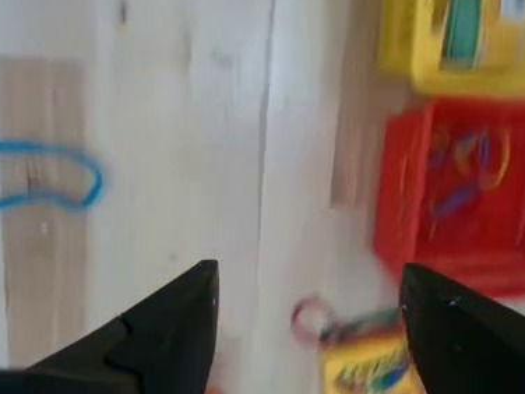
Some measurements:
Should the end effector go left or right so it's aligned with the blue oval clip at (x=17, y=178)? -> Left, I think.
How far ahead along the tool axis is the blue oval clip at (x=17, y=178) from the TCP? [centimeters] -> Approximately 11.3 cm.
